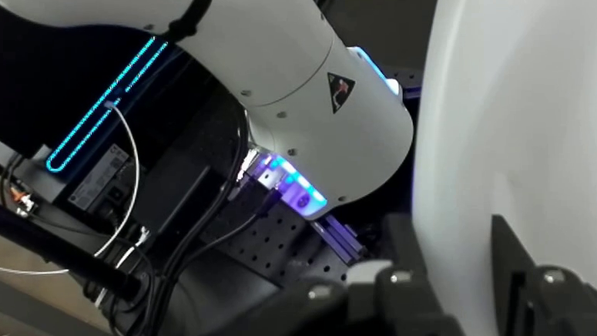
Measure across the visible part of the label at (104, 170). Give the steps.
Physical span ≈ 10.0 cm
Edges: (76, 206), (121, 149)
Span in pixels = sqrt((121 - 76)^2 + (206 - 149)^2) = 73 px
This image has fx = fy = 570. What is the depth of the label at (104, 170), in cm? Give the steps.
Depth = focal length * physical span / span in pixels = 570 * 10.0 / 73 = 78.1 cm
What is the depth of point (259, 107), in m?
0.503
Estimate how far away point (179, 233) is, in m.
0.724
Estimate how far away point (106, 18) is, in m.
0.399
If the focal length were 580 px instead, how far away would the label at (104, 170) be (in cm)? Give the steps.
Depth = focal length * physical span / span in pixels = 580 * 10.0 / 73 = 79.5 cm
